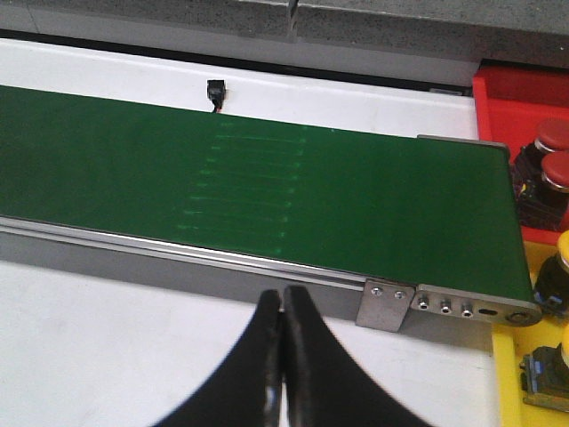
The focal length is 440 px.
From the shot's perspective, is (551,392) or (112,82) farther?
(112,82)

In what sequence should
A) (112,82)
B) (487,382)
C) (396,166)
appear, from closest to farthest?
(487,382)
(396,166)
(112,82)

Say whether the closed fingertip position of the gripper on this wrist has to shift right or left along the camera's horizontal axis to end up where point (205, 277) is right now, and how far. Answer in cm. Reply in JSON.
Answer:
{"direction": "left", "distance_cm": 6.2}

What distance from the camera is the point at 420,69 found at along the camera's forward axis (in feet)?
1.731

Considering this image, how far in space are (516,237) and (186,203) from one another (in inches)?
9.66

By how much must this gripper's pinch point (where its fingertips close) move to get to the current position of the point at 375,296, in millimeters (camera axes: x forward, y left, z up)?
(191, -63, -33)

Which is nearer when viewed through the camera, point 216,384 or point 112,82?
point 216,384

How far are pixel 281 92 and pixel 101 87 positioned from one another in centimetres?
22.4

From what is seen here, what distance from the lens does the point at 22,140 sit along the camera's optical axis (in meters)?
0.384

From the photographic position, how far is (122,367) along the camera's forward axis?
0.327 meters

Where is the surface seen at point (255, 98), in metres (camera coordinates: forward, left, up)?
(0.535, 0.032, 0.128)

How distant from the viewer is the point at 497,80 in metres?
0.506

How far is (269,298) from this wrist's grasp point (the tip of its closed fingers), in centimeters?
1.4

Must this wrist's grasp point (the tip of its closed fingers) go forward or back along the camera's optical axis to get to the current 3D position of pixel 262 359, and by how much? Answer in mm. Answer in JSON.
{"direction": "back", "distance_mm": 37}

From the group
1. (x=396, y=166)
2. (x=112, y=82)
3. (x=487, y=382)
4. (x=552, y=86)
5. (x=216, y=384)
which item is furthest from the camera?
(x=112, y=82)

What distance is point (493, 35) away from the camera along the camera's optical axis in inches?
18.22

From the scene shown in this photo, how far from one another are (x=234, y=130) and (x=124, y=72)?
260mm

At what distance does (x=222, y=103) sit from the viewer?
1.726ft

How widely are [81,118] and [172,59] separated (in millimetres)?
224

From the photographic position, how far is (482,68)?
0.501 meters

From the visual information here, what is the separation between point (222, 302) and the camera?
363mm

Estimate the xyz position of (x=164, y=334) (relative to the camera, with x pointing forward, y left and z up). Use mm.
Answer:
(344, 92, -103)

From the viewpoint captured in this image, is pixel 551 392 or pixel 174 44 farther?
pixel 174 44

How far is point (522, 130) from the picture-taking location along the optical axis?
0.492 metres

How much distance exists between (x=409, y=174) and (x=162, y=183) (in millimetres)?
200

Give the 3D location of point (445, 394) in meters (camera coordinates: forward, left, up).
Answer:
(0.315, -0.117, -0.136)

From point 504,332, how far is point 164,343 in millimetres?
250
